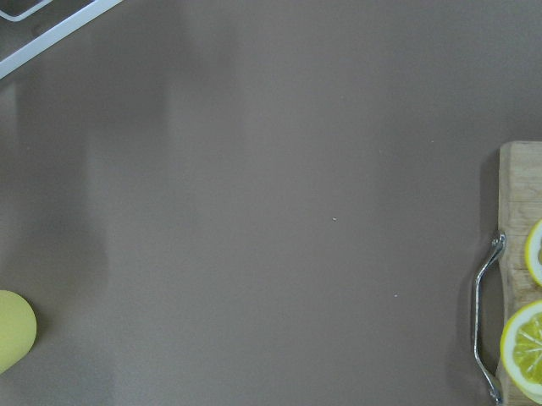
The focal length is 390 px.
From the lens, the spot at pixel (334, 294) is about 0.284 m away.
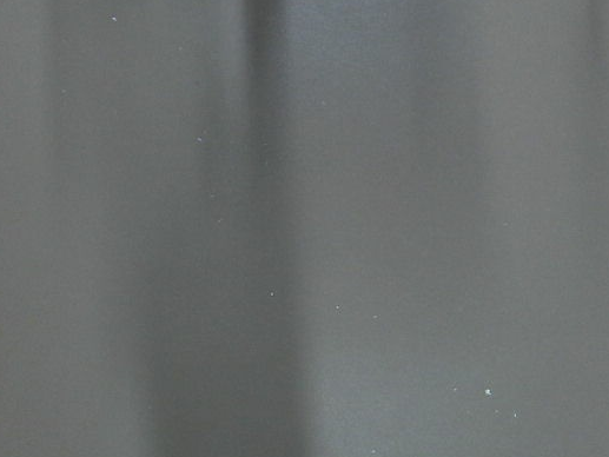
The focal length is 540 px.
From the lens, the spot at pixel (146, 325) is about 0.330 m away.
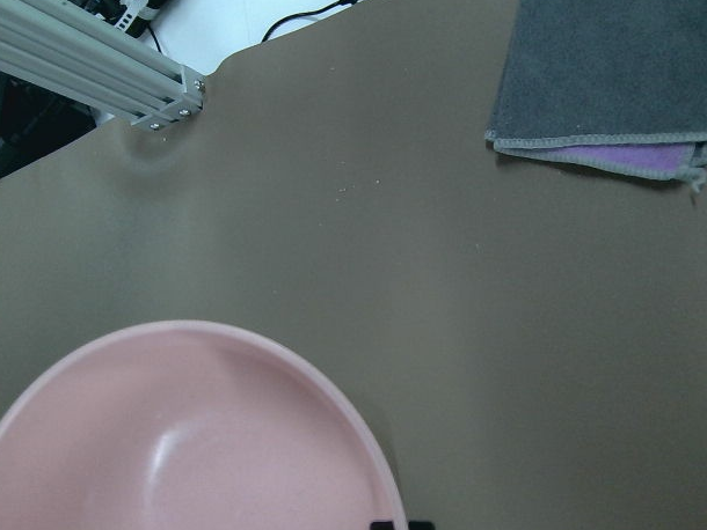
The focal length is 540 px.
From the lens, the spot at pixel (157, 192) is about 0.472 m away.
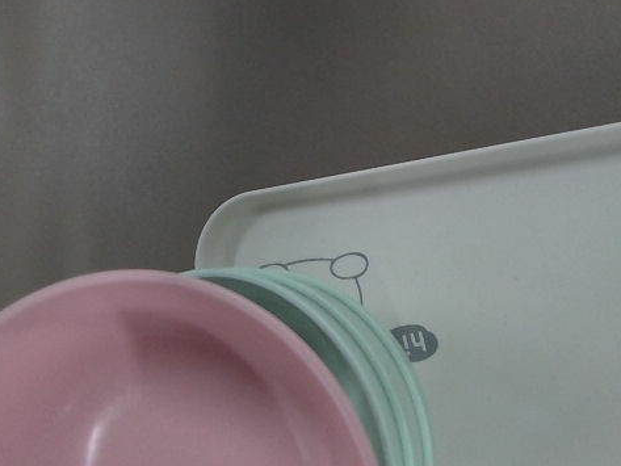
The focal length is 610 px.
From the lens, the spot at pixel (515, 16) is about 0.265 m away.
